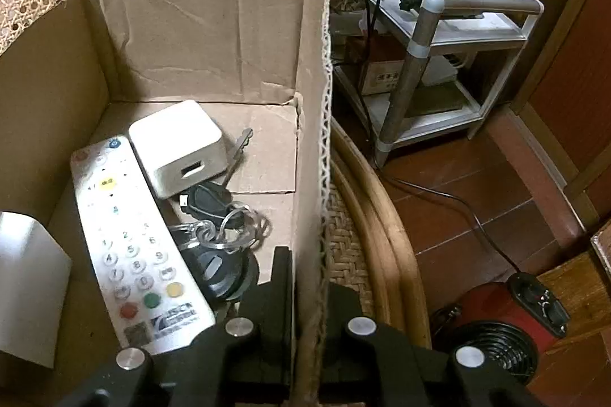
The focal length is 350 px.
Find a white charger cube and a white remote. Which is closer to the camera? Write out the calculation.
White charger cube: pixel (177, 147), depth ≈ 18.5 cm
White remote: pixel (138, 240), depth ≈ 15.9 cm
Compare the depths: 15.9 < 18.5
Closer to the camera: white remote
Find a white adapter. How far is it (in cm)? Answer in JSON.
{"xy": [16, 291], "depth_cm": 10.6}
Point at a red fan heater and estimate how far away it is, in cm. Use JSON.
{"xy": [497, 325], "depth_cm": 41.5}
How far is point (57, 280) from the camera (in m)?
0.14
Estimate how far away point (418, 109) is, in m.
0.78
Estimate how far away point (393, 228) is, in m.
0.20
